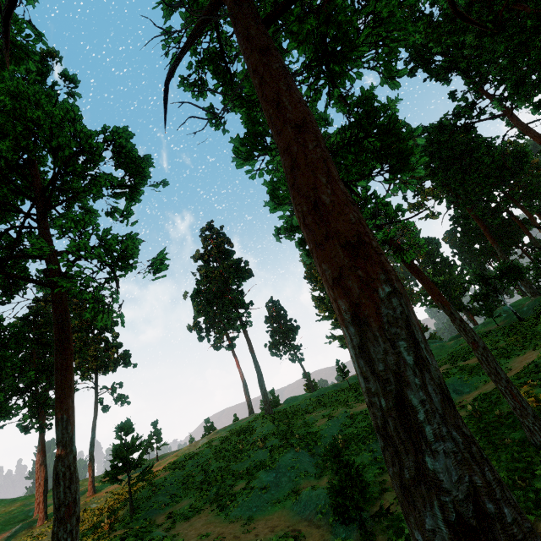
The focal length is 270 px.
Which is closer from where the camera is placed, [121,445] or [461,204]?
[121,445]

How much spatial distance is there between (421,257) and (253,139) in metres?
71.0

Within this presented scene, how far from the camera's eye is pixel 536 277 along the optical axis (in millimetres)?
33406

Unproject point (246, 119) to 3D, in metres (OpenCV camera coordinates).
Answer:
(-0.42, -2.63, 4.71)

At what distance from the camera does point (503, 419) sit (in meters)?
13.2

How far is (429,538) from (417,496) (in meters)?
0.14

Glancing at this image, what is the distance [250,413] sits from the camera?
42219mm

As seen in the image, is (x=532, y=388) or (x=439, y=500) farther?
(x=532, y=388)

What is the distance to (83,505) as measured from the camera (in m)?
26.2

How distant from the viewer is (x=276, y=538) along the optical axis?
12.0m

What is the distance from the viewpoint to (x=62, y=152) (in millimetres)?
9453

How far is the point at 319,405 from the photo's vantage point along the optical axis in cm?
3191

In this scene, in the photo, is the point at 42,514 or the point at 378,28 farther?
the point at 42,514

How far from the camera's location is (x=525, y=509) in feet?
27.6

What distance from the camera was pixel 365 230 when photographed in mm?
1954

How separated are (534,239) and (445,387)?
5446cm

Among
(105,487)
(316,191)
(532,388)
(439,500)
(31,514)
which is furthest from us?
(31,514)

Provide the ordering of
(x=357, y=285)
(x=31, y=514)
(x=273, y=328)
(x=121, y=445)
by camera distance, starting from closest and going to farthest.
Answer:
1. (x=357, y=285)
2. (x=121, y=445)
3. (x=31, y=514)
4. (x=273, y=328)

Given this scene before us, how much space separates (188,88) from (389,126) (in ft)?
21.1

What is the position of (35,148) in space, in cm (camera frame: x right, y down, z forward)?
(-899, -468, 1037)

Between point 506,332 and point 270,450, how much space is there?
25869 mm

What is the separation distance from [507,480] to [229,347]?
39.5 m

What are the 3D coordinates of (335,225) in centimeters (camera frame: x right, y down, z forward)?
(46, -32, 193)
